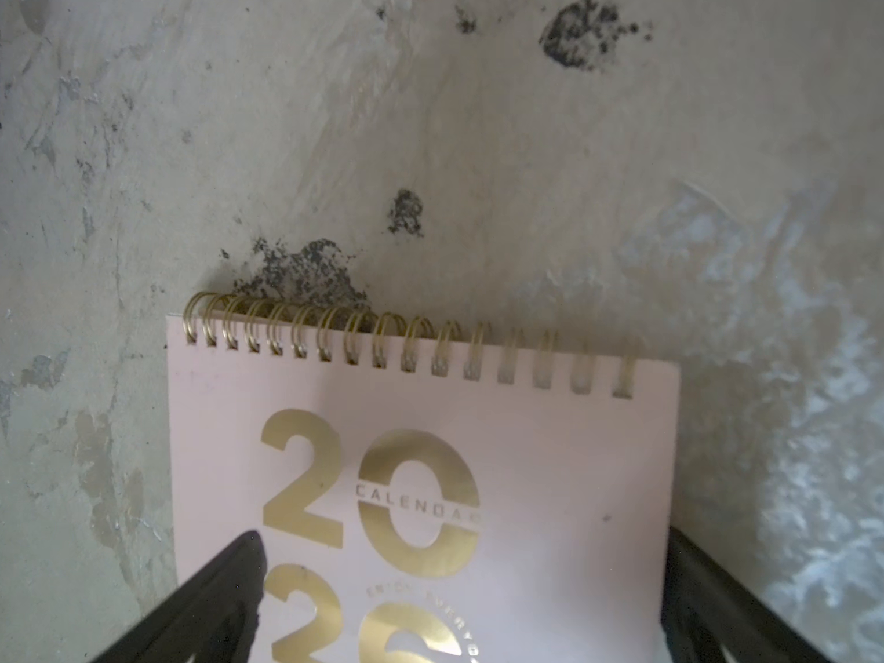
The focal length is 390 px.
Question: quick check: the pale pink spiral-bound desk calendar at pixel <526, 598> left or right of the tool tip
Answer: Right

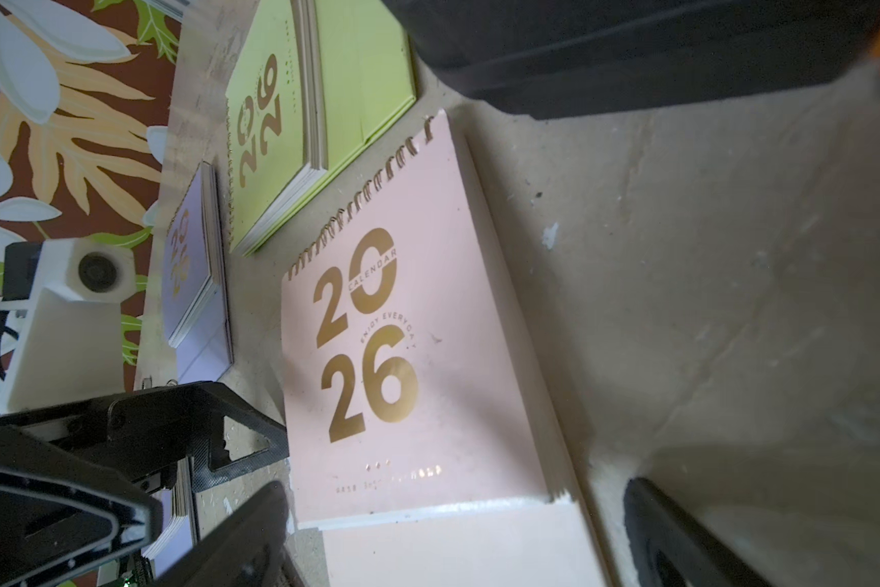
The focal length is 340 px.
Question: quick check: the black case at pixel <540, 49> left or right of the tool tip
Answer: Right

